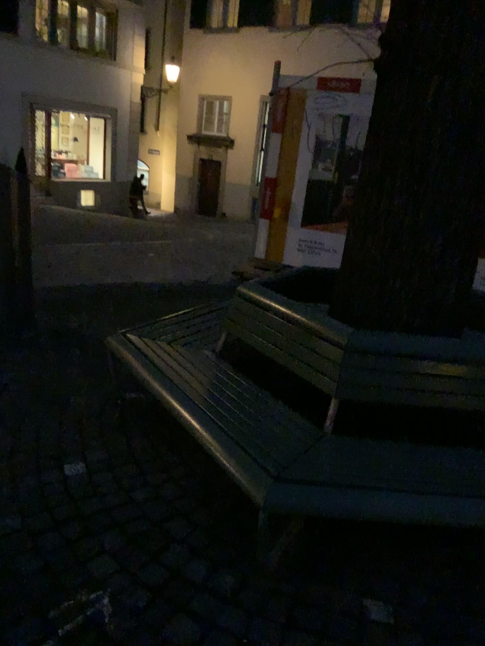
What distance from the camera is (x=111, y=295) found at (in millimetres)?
4766

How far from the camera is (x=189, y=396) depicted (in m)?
2.09

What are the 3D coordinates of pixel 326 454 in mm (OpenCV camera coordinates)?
(289, 474, 1837)

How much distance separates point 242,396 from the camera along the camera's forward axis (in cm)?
221

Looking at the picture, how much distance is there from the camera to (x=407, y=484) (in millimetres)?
1686

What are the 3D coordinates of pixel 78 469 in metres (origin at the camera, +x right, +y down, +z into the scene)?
(-0.67, 0.63, 2.21)

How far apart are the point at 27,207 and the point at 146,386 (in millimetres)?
1922

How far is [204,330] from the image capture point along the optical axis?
3.07m

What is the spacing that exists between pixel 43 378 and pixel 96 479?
1.10 meters

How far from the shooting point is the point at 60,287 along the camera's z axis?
15.6ft

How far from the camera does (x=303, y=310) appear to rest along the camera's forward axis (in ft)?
7.86

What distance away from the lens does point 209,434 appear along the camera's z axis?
1.86 metres

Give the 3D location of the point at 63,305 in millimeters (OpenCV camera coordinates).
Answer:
(-1446, -86, 4348)

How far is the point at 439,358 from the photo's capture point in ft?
6.61
